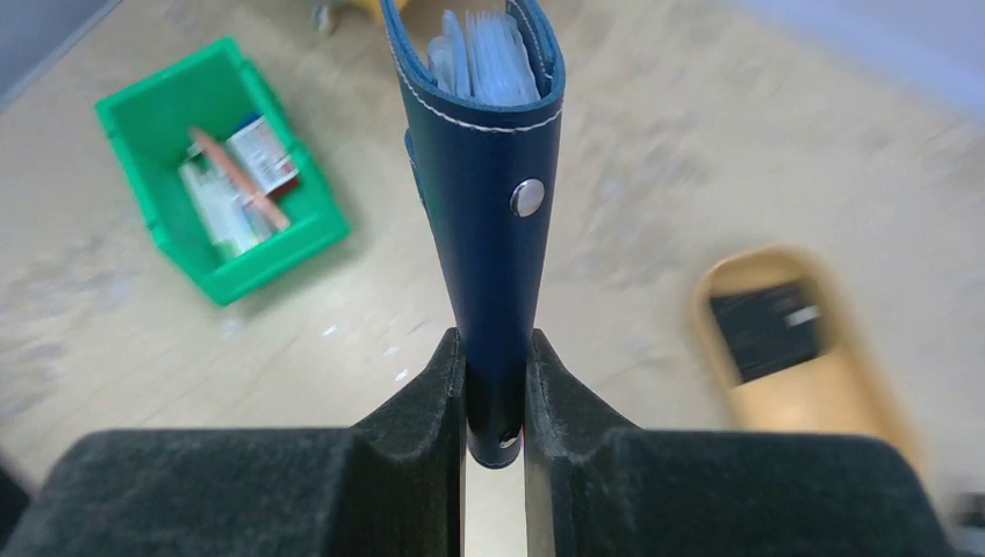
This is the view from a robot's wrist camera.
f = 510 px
1. right or left: where does the card holder at (480,144) have to go to get to the green bin at (203,93)?
left
2. Does the green bin at (203,93) measure less than 30 centimeters in width?
yes
3. Would you say the green bin at (203,93) is closer to the viewer than the card holder at (480,144), or farther from the viewer?
farther
